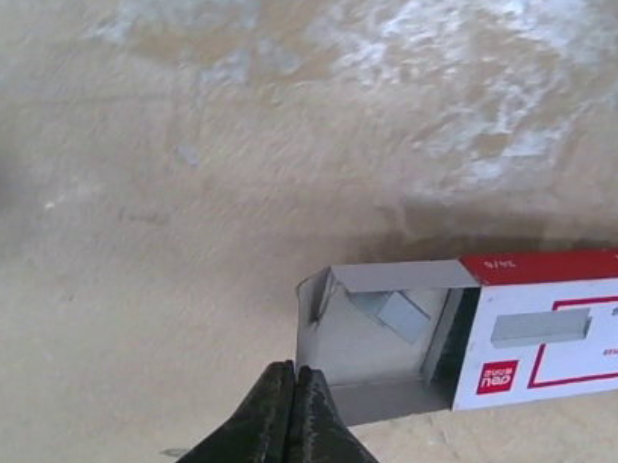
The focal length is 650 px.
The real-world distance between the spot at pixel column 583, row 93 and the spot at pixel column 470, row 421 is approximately 11.4cm.
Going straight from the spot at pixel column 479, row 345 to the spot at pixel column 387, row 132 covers 5.5cm.
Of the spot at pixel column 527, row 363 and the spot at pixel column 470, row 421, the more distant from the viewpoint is the spot at pixel column 470, row 421.
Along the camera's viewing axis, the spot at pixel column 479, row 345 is 15.4cm out.
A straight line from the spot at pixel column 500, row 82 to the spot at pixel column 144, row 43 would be 7.7cm long.
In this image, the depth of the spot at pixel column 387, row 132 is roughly 15.2cm.
